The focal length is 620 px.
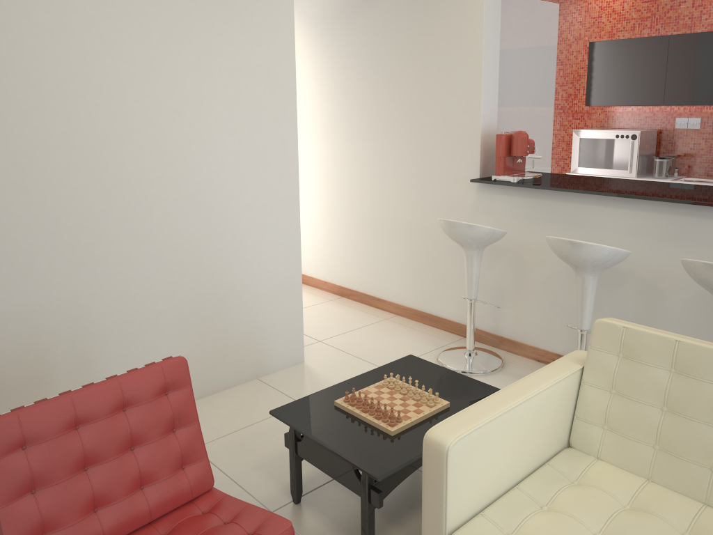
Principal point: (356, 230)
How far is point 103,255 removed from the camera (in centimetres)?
320

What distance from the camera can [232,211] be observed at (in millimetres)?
3680

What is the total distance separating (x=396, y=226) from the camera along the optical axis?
5.03 m

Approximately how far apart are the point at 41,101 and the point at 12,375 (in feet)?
4.33

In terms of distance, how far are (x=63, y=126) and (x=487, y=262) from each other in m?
2.85

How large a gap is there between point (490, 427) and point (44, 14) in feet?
8.65

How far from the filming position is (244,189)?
3.71 metres

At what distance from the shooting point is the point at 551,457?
2.27m

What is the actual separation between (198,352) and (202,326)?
156 millimetres

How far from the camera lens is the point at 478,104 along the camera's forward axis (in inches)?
168

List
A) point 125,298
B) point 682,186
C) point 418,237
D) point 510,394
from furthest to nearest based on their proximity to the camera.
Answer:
point 418,237
point 682,186
point 125,298
point 510,394

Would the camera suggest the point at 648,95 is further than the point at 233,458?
Yes

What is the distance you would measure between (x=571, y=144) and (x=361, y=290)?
332 centimetres

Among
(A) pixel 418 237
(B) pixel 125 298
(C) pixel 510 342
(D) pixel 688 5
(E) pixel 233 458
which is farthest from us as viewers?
(D) pixel 688 5

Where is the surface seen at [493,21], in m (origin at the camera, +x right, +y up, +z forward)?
(0.93, 1.43, 4.21)

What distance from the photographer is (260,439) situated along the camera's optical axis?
128 inches

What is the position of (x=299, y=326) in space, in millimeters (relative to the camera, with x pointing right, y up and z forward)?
(-383, -643, 4160)

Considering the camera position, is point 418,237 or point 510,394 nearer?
point 510,394

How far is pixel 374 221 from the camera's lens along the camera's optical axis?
5.22m

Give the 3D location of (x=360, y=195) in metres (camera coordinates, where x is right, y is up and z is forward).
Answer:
(0.03, 0.31, 5.30)

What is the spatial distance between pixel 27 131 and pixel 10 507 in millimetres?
1730

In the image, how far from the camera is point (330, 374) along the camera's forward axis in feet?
13.2
